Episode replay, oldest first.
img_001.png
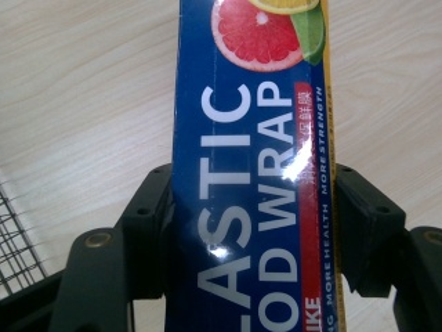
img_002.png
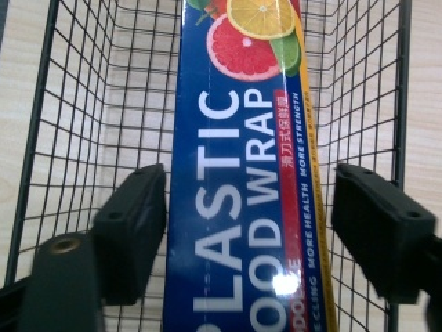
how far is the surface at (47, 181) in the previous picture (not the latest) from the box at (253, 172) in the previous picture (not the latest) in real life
Somewhere around 0.198 m.
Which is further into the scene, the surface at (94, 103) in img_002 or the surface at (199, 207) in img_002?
Looks like the surface at (94, 103) in img_002.
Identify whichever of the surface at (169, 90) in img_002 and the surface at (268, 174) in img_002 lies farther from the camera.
The surface at (169, 90) in img_002, it's more distant.
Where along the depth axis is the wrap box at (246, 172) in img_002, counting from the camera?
Approximately 0.082 m.
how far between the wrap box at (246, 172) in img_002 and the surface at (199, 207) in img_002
Best guess: 0.016 m.
